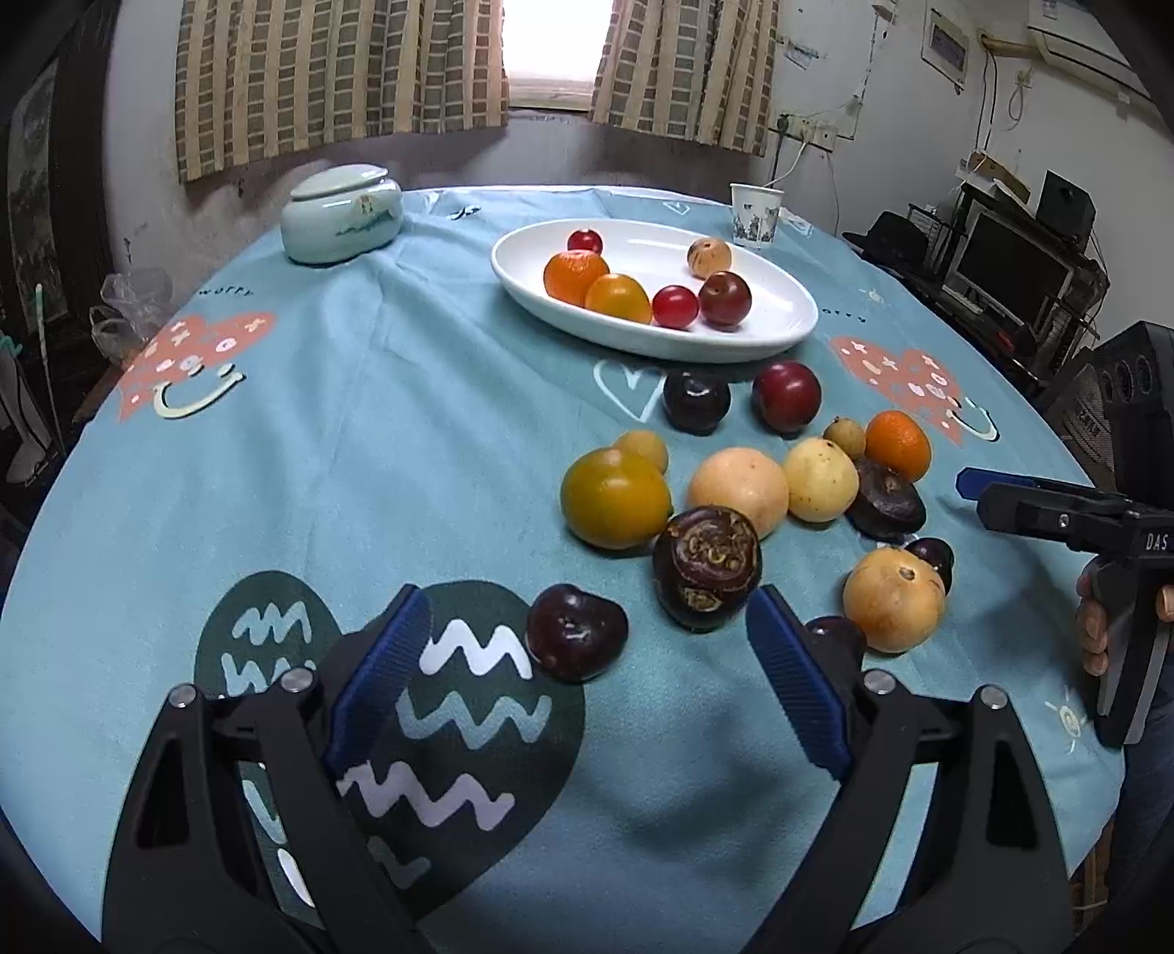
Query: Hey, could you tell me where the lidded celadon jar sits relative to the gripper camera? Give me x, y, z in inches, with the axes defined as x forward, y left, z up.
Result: (13.0, 9.0, 9.3)
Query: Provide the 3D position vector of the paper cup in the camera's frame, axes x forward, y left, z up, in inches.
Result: (18.7, -8.4, 12.4)
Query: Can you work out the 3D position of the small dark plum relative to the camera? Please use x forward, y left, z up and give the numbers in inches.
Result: (5.0, 0.1, -2.0)
